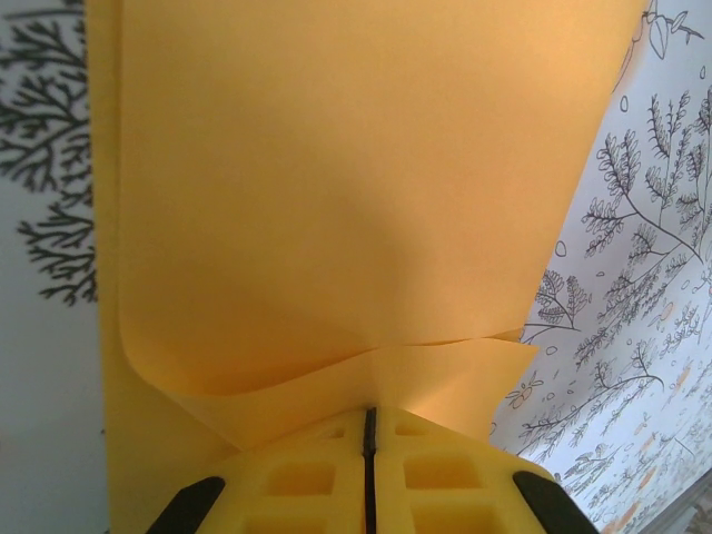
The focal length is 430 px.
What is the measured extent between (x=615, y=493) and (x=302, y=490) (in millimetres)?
277

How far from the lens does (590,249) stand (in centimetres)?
12.1

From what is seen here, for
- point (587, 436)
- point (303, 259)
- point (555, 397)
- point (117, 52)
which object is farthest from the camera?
point (587, 436)

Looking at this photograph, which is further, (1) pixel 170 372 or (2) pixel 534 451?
(2) pixel 534 451

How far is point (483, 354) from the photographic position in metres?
0.109

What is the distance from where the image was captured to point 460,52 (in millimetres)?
69

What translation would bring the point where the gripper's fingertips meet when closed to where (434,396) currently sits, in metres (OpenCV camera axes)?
(0.016, -0.004, 0.009)

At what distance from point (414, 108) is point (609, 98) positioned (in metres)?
0.058

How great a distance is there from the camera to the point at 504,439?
139 mm

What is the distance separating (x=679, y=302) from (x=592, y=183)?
0.117 meters

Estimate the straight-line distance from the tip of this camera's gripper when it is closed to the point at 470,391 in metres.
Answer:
0.032

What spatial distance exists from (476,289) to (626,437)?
19.2 centimetres

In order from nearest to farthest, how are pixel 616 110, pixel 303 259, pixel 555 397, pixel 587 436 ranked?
pixel 303 259 → pixel 616 110 → pixel 555 397 → pixel 587 436

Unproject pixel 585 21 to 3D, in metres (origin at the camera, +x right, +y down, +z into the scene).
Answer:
(0.044, -0.048, 0.083)

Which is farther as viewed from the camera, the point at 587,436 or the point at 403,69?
the point at 587,436

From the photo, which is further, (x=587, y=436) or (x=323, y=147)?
(x=587, y=436)

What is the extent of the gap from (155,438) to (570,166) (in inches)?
3.92

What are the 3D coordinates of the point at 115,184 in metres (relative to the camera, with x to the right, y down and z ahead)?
(-0.028, -0.010, 0.049)

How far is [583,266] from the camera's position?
0.403 ft

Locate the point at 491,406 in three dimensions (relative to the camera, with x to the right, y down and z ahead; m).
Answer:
(0.037, 0.040, 0.123)

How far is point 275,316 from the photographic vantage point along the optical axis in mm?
69

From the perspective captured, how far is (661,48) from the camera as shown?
10.2 centimetres

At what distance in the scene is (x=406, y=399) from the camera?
0.317 ft

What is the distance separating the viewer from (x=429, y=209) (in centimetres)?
7.9

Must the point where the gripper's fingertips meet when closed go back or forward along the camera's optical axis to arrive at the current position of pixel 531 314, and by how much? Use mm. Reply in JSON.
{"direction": "forward", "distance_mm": 22}

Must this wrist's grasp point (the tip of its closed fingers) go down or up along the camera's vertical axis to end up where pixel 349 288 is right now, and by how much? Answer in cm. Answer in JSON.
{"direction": "up", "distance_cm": 3.1}
